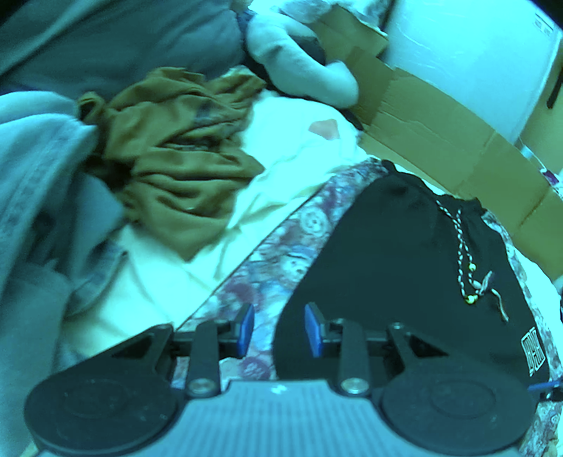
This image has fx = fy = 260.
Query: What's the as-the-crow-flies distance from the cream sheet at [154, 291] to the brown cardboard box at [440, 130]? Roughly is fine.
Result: It comes to 68 cm.
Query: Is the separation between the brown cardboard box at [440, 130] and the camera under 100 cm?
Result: Yes
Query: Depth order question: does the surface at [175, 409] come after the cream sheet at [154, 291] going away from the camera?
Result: No
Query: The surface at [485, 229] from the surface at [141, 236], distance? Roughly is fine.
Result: About 60 cm.
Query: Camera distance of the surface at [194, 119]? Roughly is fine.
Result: Roughly 27 cm.
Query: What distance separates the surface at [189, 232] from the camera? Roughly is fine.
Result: The depth is 23 cm.
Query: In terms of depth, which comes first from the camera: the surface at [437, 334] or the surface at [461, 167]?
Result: The surface at [437, 334], I think.
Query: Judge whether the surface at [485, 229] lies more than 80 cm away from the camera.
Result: No
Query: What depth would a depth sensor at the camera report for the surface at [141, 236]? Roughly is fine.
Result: Estimated at 24 cm.
